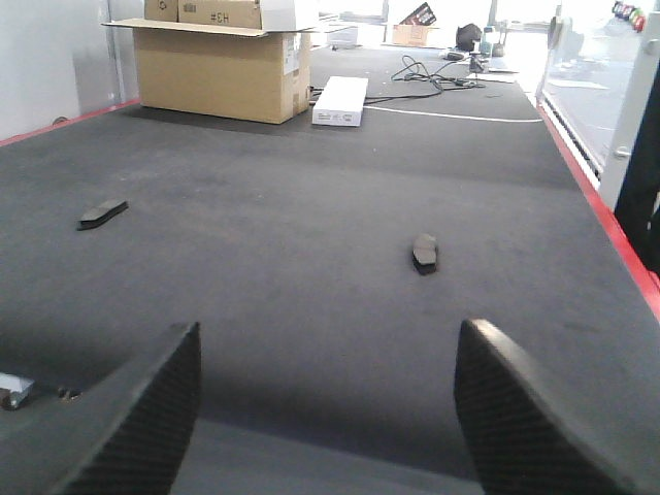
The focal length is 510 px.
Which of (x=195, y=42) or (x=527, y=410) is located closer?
(x=527, y=410)

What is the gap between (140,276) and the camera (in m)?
0.630

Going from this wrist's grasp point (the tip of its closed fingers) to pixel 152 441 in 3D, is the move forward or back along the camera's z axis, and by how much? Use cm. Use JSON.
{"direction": "back", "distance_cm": 3.1}

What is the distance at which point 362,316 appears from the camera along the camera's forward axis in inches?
24.89

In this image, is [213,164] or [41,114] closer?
[213,164]

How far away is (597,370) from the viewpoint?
1.771ft

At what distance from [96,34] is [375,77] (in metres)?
1.245

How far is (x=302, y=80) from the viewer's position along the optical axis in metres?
1.526

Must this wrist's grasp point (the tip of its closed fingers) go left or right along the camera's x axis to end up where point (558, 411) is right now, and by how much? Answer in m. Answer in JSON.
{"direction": "right", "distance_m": 0.035}

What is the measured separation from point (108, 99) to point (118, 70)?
0.321 feet

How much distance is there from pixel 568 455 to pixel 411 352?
50.4 cm

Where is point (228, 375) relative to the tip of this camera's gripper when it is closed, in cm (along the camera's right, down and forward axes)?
(-10.0, 11.4, 38.8)

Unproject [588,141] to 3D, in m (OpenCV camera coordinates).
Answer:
(0.618, -0.213, 1.220)

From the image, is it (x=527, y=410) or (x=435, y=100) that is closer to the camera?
(x=527, y=410)

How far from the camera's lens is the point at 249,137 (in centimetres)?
129.5

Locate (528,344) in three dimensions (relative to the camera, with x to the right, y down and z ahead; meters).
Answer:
(0.223, 0.127, 0.571)

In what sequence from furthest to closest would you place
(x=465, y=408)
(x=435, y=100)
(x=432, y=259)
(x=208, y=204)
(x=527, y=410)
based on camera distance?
(x=435, y=100) → (x=208, y=204) → (x=432, y=259) → (x=465, y=408) → (x=527, y=410)

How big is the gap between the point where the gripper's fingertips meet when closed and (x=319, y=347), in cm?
42.0

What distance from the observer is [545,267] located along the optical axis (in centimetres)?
73.4

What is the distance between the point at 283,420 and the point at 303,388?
35mm

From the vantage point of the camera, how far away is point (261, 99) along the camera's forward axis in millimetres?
1412

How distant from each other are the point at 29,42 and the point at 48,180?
0.511m

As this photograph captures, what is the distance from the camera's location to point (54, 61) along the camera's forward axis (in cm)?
133.1

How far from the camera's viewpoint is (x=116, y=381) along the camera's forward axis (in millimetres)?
93

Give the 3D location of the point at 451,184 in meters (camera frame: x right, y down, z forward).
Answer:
(0.205, -0.079, 0.852)

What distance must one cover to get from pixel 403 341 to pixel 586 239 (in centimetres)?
43.0

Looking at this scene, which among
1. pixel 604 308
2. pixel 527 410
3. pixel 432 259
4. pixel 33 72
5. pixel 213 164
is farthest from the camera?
pixel 33 72
